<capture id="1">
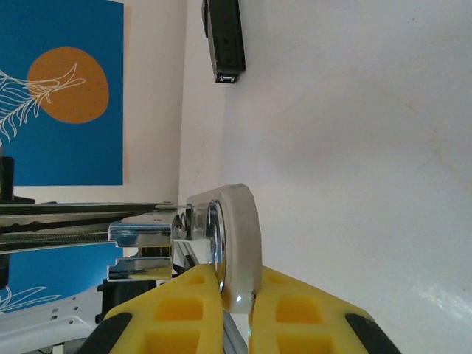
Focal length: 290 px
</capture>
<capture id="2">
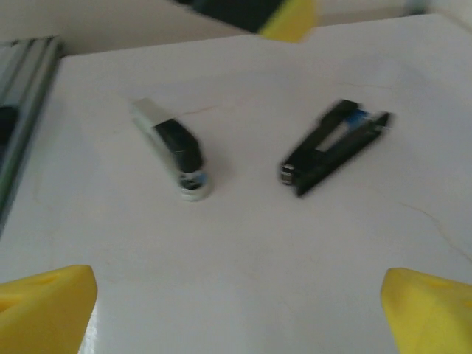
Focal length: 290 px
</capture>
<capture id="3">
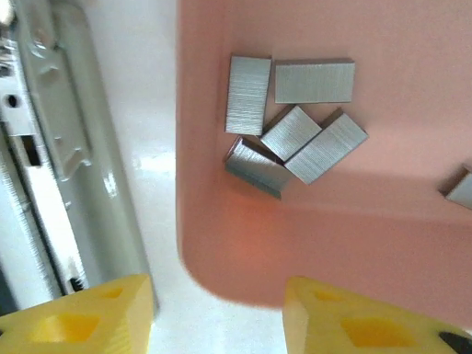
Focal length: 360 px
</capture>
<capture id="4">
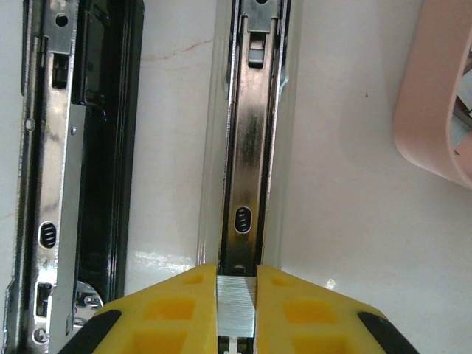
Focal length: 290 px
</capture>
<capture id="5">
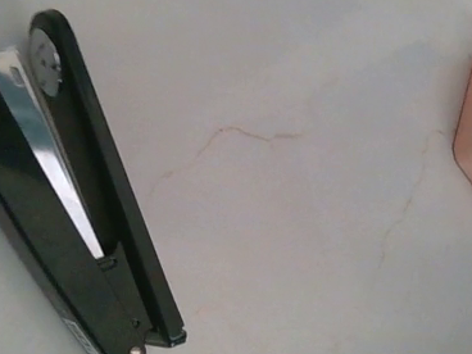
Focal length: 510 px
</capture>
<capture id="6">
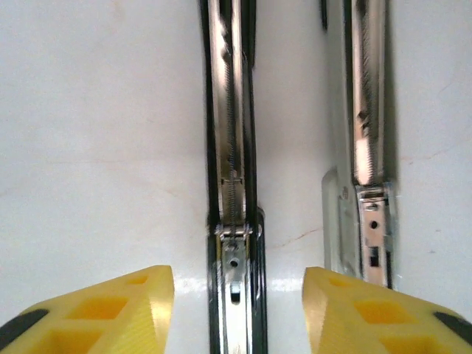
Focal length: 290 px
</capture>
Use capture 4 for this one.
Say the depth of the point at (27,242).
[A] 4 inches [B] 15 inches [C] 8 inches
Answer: A
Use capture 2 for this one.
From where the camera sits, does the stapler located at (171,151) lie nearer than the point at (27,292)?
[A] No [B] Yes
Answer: A
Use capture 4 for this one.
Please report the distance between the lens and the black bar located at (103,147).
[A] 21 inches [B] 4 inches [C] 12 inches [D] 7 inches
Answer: B
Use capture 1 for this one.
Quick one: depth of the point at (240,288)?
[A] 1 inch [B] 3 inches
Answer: B
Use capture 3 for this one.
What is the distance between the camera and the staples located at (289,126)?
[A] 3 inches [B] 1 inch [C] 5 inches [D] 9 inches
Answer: C
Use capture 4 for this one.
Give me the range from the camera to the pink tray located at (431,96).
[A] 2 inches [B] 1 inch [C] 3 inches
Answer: C
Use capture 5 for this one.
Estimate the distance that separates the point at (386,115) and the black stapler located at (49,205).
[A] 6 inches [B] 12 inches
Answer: B
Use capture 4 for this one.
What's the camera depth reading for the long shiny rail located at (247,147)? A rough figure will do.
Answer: 4 inches
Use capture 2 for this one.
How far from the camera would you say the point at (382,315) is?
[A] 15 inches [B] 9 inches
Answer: B
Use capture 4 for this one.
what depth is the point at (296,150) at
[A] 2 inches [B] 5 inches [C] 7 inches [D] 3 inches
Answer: B
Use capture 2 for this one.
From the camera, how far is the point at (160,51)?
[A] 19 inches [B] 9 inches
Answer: A
